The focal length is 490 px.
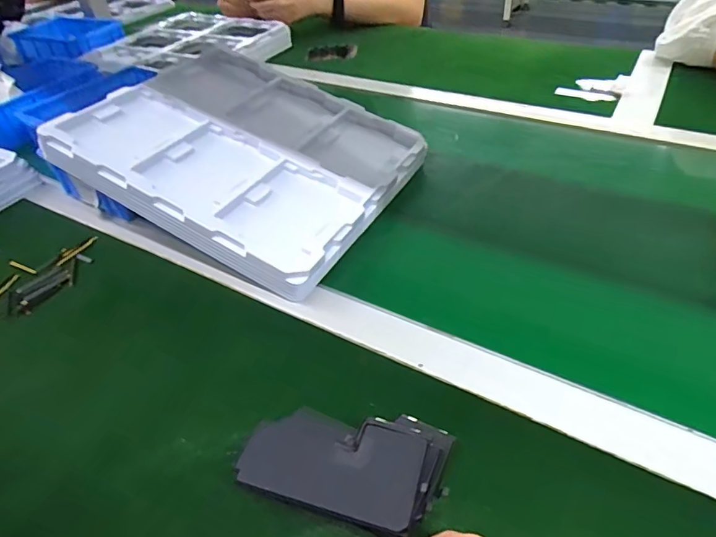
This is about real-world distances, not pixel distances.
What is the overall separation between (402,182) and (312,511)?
1.192 ft

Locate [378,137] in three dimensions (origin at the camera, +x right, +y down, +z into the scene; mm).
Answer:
(24, -157, 581)

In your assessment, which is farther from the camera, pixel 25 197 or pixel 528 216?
pixel 25 197

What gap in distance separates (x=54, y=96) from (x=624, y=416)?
29.90 inches

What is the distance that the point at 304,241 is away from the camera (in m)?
0.451

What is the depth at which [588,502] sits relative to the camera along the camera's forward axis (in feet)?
0.924

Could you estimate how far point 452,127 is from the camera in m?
0.653

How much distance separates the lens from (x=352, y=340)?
39.9cm

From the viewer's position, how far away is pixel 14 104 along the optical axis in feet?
2.305

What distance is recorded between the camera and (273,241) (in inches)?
17.47

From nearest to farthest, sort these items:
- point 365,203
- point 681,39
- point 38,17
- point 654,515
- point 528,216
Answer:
point 654,515 < point 365,203 < point 528,216 < point 681,39 < point 38,17

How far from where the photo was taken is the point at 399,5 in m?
1.026

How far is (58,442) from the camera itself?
36.4 cm

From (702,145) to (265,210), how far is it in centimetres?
53.7

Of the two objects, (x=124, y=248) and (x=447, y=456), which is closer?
(x=447, y=456)

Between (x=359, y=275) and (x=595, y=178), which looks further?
(x=595, y=178)

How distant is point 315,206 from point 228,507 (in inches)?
11.27

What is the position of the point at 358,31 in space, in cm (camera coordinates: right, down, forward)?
(0.1, -49.6, 101.9)

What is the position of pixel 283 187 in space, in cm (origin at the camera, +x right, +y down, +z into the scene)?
(-7.7, -8.4, 50.4)

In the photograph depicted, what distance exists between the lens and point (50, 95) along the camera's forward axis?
657 mm

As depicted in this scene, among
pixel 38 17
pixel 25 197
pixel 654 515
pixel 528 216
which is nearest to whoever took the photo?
pixel 654 515

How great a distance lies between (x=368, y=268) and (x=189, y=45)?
2.262 ft

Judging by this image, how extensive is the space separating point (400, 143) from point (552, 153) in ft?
0.618
